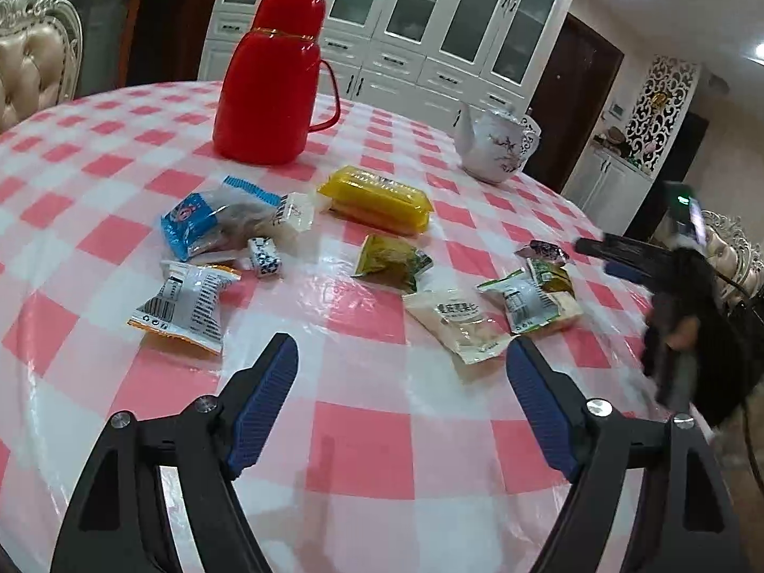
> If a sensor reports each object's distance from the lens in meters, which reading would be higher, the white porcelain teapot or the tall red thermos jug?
The white porcelain teapot.
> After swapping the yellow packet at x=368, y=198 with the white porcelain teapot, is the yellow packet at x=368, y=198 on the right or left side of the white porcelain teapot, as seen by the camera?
Right.
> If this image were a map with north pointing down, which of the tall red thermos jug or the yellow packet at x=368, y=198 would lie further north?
The yellow packet.
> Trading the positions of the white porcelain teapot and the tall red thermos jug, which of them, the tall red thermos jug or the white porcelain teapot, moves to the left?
The white porcelain teapot.
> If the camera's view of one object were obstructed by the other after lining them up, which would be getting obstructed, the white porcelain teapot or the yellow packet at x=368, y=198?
The white porcelain teapot.
